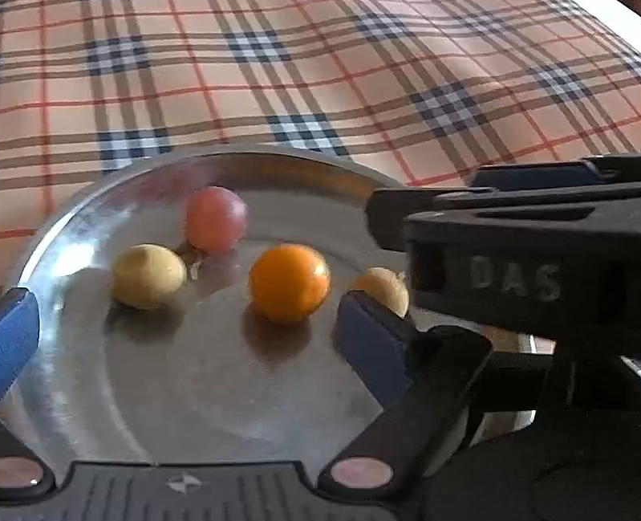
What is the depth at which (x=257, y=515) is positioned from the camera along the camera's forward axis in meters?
0.059

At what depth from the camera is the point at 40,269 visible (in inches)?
8.83

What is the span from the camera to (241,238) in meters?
0.273

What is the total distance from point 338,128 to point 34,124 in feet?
0.599

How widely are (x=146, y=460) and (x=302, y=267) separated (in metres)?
0.102

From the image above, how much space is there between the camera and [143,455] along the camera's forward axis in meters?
0.207

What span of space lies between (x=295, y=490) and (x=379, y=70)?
1.211ft

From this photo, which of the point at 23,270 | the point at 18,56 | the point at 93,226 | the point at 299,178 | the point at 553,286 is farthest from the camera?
the point at 18,56

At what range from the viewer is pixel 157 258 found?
241mm

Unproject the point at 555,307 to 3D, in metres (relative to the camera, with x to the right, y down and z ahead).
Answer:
(0.040, 0.009, 0.096)

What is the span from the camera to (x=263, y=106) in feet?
1.178

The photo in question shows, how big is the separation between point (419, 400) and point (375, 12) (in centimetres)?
41.9

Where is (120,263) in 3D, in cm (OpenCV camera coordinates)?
(-8.2, 0.2, 23.7)

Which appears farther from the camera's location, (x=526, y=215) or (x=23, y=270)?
(x=23, y=270)

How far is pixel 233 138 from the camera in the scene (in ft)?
1.090

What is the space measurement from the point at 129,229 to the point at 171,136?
8.7 centimetres

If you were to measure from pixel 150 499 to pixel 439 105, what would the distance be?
355 mm

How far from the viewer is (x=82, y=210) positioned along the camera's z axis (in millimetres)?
246

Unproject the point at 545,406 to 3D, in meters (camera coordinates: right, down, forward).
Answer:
(0.034, 0.022, 0.082)

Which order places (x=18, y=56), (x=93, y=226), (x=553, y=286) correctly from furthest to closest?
1. (x=18, y=56)
2. (x=93, y=226)
3. (x=553, y=286)

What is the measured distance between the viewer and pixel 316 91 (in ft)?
1.254

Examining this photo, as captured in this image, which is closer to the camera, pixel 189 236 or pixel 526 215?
pixel 526 215

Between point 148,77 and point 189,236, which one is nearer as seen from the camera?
point 189,236
